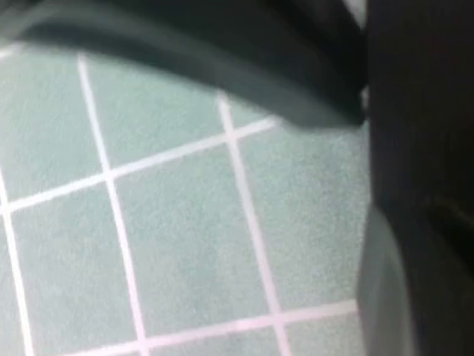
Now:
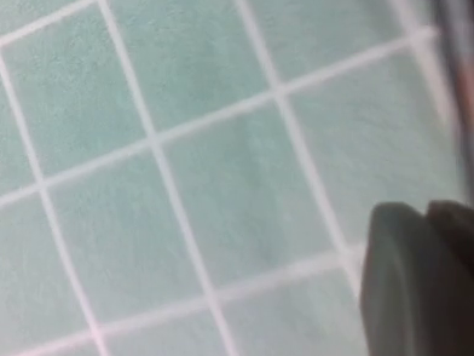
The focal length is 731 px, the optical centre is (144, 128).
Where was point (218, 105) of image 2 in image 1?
[213, 319]
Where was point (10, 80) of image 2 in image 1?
[16, 247]
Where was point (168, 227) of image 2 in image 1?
out of view
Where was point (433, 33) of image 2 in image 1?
hidden
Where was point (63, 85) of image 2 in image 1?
[64, 263]
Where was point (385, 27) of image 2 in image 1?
hidden
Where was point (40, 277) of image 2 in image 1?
out of view
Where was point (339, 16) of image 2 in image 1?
[352, 245]
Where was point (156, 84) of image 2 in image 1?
[153, 281]
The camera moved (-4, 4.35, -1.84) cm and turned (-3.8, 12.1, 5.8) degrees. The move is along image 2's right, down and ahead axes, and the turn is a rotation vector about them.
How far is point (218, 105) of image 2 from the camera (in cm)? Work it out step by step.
In image 1: (213, 319)
Lens distortion: small
Without the rotation = (213, 319) rotated by (3.8, -12.1, -5.8) degrees = (75, 268)
Disparity in y = 268 - 105 = 163 px
Pixels from centre = 268 - 128 = 140 px
Depth = (focal length * move down - pixels from centre * move ahead) / disparity = (731 * 4.35 - 140 * (-1.84)) / 163 = (3179.85 - (-257.6)) / 163 = 3437.45 / 163 = 21.1 cm
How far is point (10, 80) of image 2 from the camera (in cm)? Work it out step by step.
In image 1: (16, 247)
Lens distortion: small
Without the rotation = (16, 247) rotated by (3.8, -12.1, -5.8) degrees = (-138, 224)
Disparity in x = -138 - 10 = -148 px
Pixels from centre = -138 - 144 = -282 px
Depth = (focal length * move right - pixels from centre * move ahead) / disparity = (731 * (-4) - (-282) * (-1.84)) / (-148) = (-2924 - 518.88) / (-148) = -3442.88 / (-148) = 23.3 cm
